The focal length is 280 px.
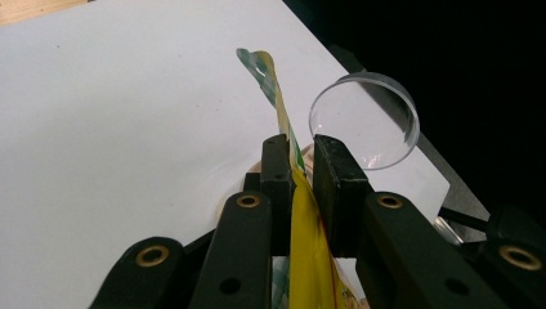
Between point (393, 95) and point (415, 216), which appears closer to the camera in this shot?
point (415, 216)

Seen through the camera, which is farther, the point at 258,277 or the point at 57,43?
the point at 57,43

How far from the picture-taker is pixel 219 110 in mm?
332

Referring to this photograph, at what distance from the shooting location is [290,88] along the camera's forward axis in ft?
1.28

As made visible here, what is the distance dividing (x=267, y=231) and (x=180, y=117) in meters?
0.27

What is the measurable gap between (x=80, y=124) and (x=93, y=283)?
0.14m

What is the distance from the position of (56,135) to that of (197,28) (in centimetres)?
20.8

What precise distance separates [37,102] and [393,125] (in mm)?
310

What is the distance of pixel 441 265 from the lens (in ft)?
0.17

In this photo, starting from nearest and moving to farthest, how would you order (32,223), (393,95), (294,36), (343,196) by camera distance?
(343,196) < (393,95) < (32,223) < (294,36)

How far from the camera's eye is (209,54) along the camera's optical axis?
35.5 cm

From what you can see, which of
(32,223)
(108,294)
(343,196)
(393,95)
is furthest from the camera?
(32,223)

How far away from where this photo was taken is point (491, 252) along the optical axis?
61mm

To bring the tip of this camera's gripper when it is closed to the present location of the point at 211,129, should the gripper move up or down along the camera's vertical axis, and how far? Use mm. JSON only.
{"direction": "up", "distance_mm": 31}

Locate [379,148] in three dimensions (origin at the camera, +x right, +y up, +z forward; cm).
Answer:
(8.3, 0.5, 21.8)

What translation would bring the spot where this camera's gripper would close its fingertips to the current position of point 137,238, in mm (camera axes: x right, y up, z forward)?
(-131, -73, 137)

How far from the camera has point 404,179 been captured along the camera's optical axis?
1.374 ft

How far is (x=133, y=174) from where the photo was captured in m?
0.27

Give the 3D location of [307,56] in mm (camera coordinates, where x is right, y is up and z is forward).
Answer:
(52, 152, 430)

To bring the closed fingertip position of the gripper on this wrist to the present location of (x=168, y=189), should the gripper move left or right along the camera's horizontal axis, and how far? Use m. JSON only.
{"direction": "left", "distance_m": 0.113}

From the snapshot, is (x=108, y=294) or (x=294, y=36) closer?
(x=108, y=294)

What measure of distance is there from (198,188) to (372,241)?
23.9cm

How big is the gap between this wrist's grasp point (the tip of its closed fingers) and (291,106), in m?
0.28

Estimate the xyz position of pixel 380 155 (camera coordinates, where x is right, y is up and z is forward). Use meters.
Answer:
(0.084, 0.000, 0.218)

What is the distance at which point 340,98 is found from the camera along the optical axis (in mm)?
207

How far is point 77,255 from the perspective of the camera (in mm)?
226

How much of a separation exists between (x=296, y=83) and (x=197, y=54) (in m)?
0.14
